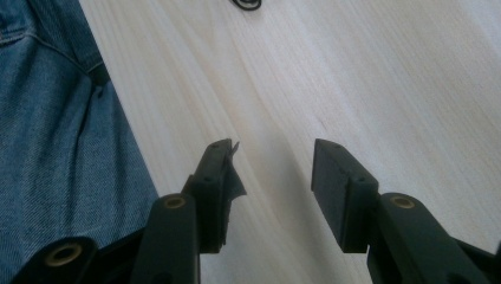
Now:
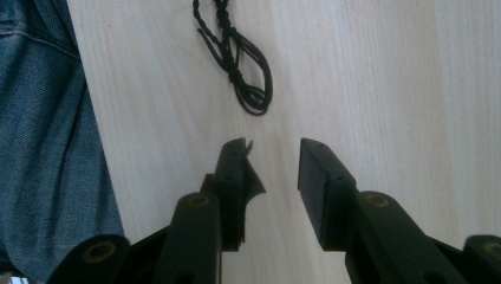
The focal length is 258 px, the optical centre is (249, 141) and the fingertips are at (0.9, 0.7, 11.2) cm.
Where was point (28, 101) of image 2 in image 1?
[40, 93]
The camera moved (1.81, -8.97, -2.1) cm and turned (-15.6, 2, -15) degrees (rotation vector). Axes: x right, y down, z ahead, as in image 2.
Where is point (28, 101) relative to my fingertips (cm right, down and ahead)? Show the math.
In image 1: (40, 93)
Lens distortion: small
With the camera's turn undone = (40, 93) rotated by (15.6, -2, 15) degrees = (29, -53)
Parallax in y = -53 - 101 = -154 px
Pixels from centre = -53 - 141 = -194 px
Depth = (focal length · move down - pixels from centre · move ahead) / parallax = (258 · (-8.97) - (-194) · (-2.1)) / (-154) = (-2314.26 - 407.4) / (-154) = -2721.66 / (-154) = 17.7 cm
Right of the camera ≈ -15.4 cm
Down from the camera ≈ -2.8 cm
From the fingertips = (right, down, depth) - fingertips = (-15.4, -2.8, 17.7) - (0.9, 0.7, 11.2) = (-16.3, -3.5, 6.5) cm
Is that point where the fingertips would close? no
